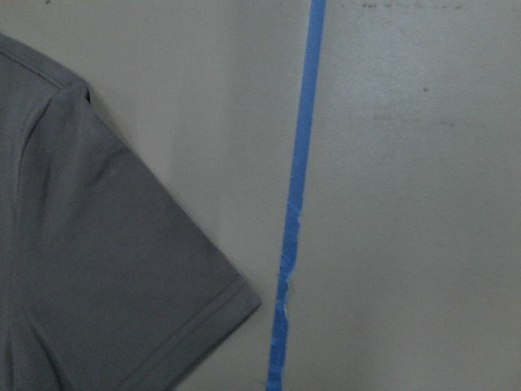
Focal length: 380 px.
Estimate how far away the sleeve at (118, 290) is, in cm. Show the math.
Real size ~ 19.0 cm
Endpoints: (20, 171), (185, 372)
Size in the image = sqrt((185 - 20)**2 + (372 - 171)**2) = 260 px
Distance = focal length * real size / size in the image = 380 * 19.0 / 260 = 27.8 cm
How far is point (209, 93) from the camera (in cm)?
26.8
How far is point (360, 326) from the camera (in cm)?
23.1
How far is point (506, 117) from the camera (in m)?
0.235
